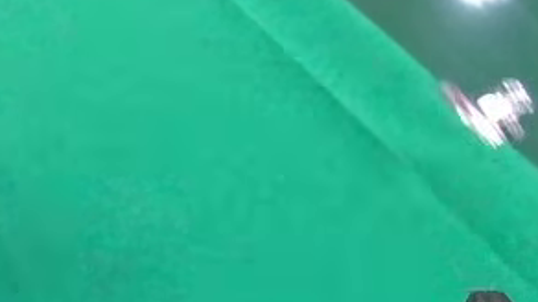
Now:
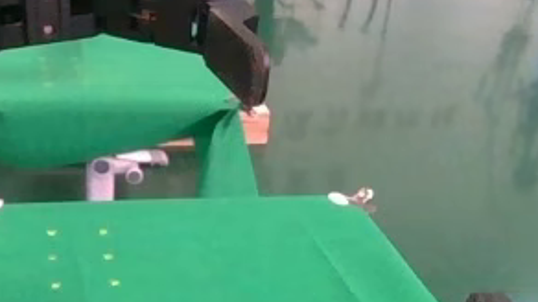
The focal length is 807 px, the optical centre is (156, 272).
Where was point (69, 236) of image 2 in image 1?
out of view
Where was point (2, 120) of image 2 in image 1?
out of view
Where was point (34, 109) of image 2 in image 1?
out of view
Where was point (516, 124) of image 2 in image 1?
out of view
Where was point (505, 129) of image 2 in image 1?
out of view
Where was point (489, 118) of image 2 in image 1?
out of view
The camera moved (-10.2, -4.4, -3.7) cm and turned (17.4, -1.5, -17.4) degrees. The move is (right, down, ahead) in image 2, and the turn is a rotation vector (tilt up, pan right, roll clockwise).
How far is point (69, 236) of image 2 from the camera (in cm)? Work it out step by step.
Same point in image 1: out of view, so can't triangulate
Estimated depth: about 106.9 cm
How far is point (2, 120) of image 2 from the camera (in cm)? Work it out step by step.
Same point in image 1: out of view, so can't triangulate
Estimated depth: about 144.5 cm
